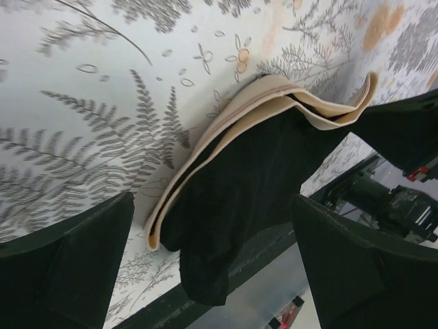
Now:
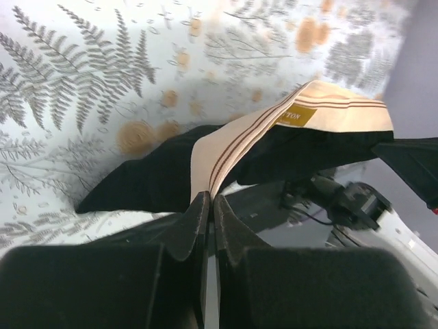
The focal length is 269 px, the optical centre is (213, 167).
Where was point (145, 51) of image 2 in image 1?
[175, 112]
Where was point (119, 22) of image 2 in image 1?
[139, 87]
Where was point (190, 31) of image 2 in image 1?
[237, 67]
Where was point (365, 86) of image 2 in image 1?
[426, 66]
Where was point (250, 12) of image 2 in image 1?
[315, 18]
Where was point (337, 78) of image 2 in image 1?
[398, 68]
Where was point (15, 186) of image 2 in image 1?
hidden
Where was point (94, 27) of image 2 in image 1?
[103, 104]
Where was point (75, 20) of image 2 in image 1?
[73, 105]
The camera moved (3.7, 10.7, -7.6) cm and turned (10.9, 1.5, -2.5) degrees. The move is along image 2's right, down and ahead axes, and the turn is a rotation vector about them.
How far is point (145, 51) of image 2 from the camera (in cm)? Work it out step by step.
Match in image 1: (175, 112)
Lens distortion: small
Corrected for the turn = (175, 112) rotated by (-10.9, -1.5, 2.5) degrees = (170, 162)
Parallax in y = 162 - 51 = 111 px
Pixels from centre = 162 - 167 = -5 px
Depth = (focal length * move down - pixels from centre * move ahead) / parallax = (269 * 10.7 - (-5) * (-7.6)) / 111 = (2878.3 - 38) / 111 = 2840.3 / 111 = 25.6 cm
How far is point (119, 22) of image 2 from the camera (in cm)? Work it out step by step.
Match in image 1: (139, 87)
Lens distortion: small
Corrected for the turn = (139, 87) rotated by (-10.9, -1.5, 2.5) degrees = (137, 137)
Parallax in y = 137 - 22 = 115 px
Pixels from centre = 137 - 167 = -30 px
Depth = (focal length * move down - pixels from centre * move ahead) / parallax = (269 * 10.7 - (-30) * (-7.6)) / 115 = (2878.3 - 228) / 115 = 2650.3 / 115 = 23.0 cm
